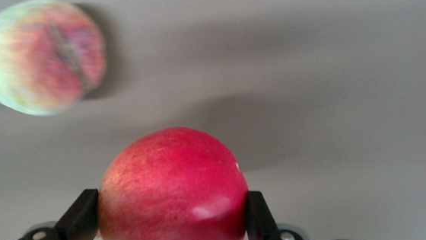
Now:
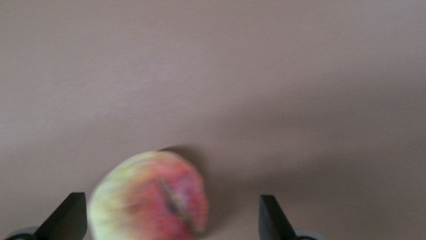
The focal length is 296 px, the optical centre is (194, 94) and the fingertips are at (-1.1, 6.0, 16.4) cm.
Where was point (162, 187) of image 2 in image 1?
[53, 33]
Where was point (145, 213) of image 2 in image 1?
[31, 53]
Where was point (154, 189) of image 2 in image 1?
[44, 32]
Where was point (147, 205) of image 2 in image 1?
[33, 46]
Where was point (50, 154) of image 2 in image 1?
out of view
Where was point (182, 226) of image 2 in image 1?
[73, 75]
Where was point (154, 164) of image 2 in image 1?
[47, 10]
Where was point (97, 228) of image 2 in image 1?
out of view
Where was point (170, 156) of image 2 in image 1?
[70, 7]
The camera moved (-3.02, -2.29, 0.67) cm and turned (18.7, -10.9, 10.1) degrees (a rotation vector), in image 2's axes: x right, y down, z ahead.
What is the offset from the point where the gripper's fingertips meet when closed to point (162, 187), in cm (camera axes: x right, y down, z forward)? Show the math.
Same point in image 1: (53, 33)
Lens distortion: small
Without the rotation = (53, 33) rotated by (-18.7, 10.9, -10.1) degrees = (118, 150)
Parallax in x = 118 - 162 = -44 px
Pixels from centre = 118 - 194 = -76 px
Depth = (focal length * move right - pixels from centre * move ahead) / parallax = (296 * (-3.02) - (-76) * 0.67) / (-44) = (-893.92 - (-50.92)) / (-44) = -843 / (-44) = 19.2 cm
Right of the camera = (x - centre x) * depth / focal length = (162 - 194) * 19.2 / 296 = -2.1 cm
Down from the camera = (y - centre y) * depth / focal length = (187 - 94) * 19.2 / 296 = 6.0 cm
From the fingertips = (right, down, depth) - fingertips = (-2.1, 6.0, 19.2) - (-1.1, 6.0, 16.4) = (-1.0, 0.0, 2.8) cm
Is that point where the fingertips would close? no
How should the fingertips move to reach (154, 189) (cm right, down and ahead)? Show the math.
Same point in image 1: (44, 32)
Lens distortion: small
Without the rotation = (44, 32) rotated by (-18.7, 10.9, -10.1) degrees = (110, 151)
Parallax in x = 110 - 154 = -44 px
Pixels from centre = 110 - 194 = -84 px
Depth = (focal length * move right - pixels from centre * move ahead) / parallax = (296 * (-3.02) - (-84) * 0.67) / (-44) = (-893.92 - (-56.28)) / (-44) = -837.64 / (-44) = 19.0 cm
Right of the camera = (x - centre x) * depth / focal length = (154 - 194) * 19.0 / 296 = -2.6 cm
Down from the camera = (y - centre y) * depth / focal length = (189 - 94) * 19.0 / 296 = 6.1 cm
From the fingertips = (right, down, depth) - fingertips = (-2.6, 6.1, 19.0) - (-1.1, 6.0, 16.4) = (-1.5, 0.1, 2.6) cm
Is that point where the fingertips would close? no
